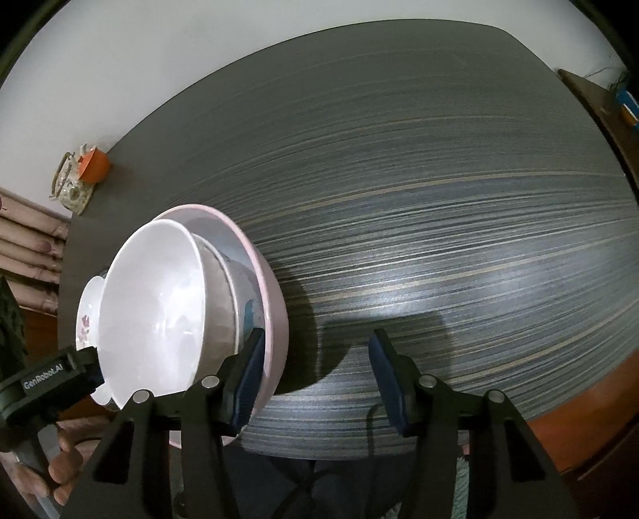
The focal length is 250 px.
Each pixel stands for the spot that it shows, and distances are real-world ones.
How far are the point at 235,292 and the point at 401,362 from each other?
7.9 centimetres

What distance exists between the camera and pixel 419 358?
0.466 feet

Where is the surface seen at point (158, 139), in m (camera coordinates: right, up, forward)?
(-0.271, 0.220, 0.299)

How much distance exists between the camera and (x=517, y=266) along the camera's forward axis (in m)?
0.133

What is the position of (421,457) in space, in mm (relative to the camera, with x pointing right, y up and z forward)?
(26, -48, 46)

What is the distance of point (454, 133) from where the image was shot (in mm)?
165

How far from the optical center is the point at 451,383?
0.132 meters

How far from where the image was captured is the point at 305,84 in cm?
22.6

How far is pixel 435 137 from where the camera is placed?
0.169 meters

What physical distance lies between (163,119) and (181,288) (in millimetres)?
399

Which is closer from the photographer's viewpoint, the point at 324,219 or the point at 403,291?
the point at 403,291

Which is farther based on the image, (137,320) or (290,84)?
(290,84)

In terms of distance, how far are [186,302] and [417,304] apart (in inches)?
5.77

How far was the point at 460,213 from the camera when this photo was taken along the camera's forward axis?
0.153 meters

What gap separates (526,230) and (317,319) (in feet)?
0.561

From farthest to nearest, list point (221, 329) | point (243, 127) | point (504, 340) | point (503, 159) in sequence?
point (243, 127), point (503, 159), point (504, 340), point (221, 329)

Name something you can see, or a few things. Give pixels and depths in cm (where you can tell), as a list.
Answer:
- orange cup (94, 164)
- pink bowl (276, 331): 10.4 cm
- white bowl (160, 304): 14.0 cm

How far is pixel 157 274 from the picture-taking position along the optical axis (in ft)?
0.439
